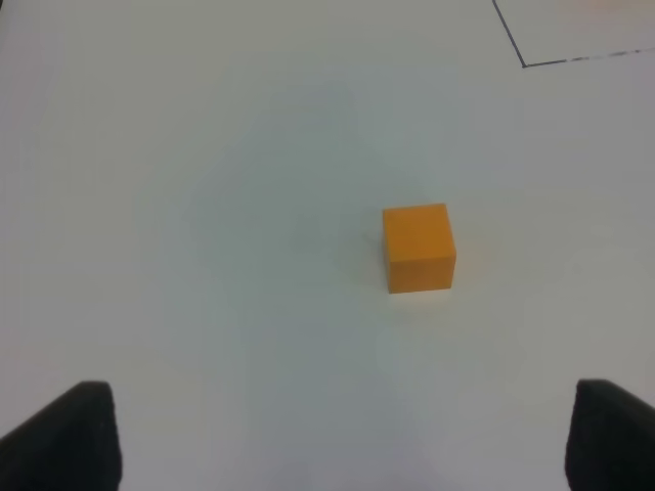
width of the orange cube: 4.0 cm.
